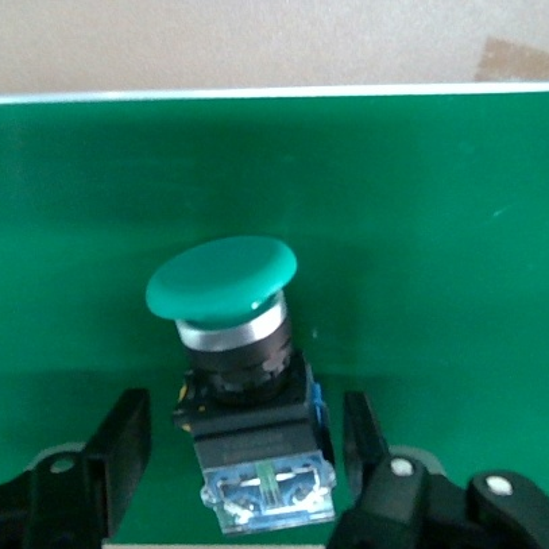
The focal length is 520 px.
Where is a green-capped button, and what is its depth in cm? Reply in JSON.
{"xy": [219, 283], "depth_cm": 12.4}
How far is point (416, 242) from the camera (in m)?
0.148
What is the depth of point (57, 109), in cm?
14.0
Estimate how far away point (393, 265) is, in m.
0.150
